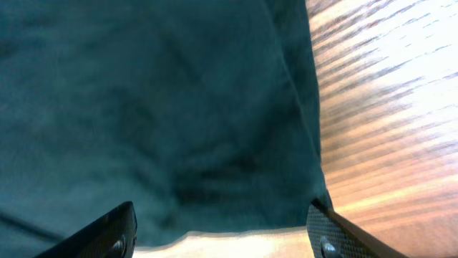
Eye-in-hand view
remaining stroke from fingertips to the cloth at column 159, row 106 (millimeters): 16
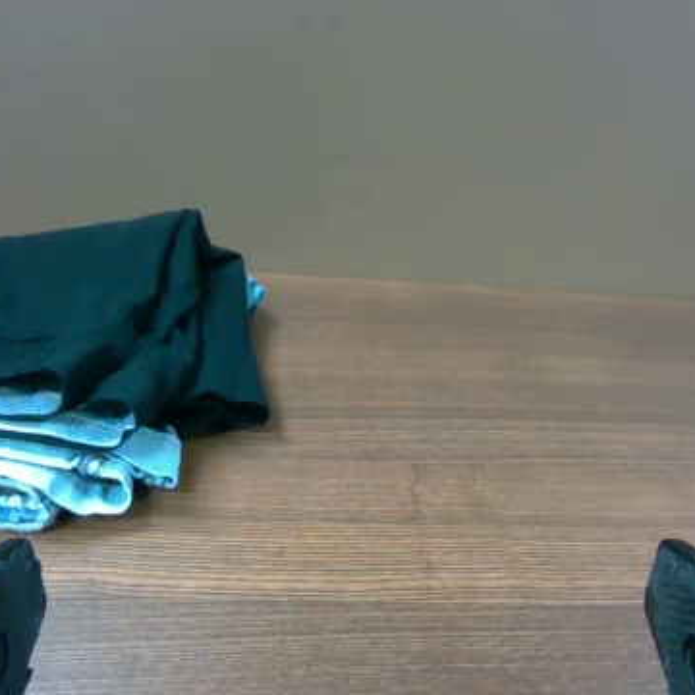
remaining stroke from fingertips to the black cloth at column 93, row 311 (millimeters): 279
